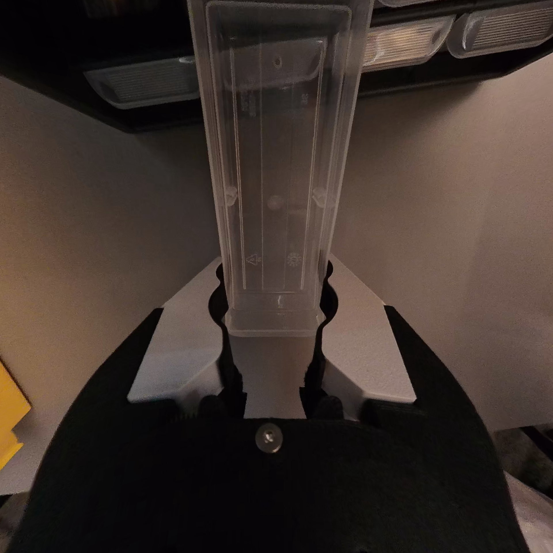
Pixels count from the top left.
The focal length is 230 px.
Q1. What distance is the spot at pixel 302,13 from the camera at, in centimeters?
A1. ~9.0 cm.

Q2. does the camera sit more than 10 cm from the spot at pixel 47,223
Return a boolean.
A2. True

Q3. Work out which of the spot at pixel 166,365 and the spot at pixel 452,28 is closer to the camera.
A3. The spot at pixel 166,365.

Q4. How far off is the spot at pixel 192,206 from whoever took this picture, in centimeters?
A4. ~18.4 cm.

